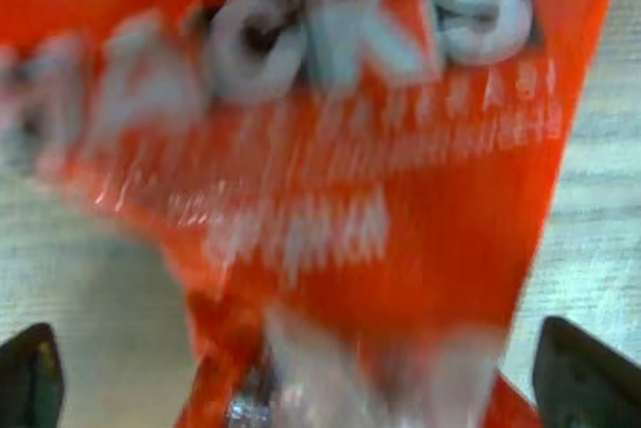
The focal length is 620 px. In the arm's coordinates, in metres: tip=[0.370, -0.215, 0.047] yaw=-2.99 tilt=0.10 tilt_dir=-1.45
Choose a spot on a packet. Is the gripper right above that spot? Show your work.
Packet: pixel (265, 48)
Spot straight below the gripper: (298, 196)
Offset right in the picture ≈ -0.006 m
Offset up in the picture ≈ 0.043 m
Picture right, in the arm's axes = (cos(yaw), sin(yaw)) = (cos(-2.99), sin(-2.99)) = (-0.989, -0.151)
Picture up, in the arm's axes = (-sin(yaw), cos(yaw)) = (0.151, -0.989)
Move = offset right · picture right + offset up · picture up = -0.006 · (-0.989, -0.151) + 0.043 · (0.151, -0.989) = (0.012, -0.042) m
Goal = tip + move = (0.370, -0.215) + (0.012, -0.042) = (0.382, -0.257) m
Length of the move = √(0.012² + (-0.042)²) = 0.044 m
Lined up (within 0.02 m)? 0.044 ≥ 0.02, so no
